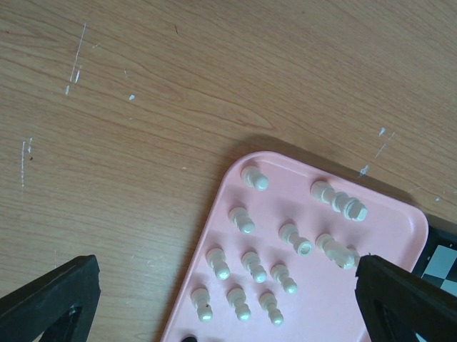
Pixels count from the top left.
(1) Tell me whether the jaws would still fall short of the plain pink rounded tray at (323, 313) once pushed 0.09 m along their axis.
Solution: yes
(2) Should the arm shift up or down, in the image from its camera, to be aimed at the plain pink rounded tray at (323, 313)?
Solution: down
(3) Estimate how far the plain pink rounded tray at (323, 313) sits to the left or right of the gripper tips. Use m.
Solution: 0.096 m to the right
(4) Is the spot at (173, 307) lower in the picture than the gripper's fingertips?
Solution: yes
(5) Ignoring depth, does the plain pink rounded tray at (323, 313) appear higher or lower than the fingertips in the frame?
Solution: lower
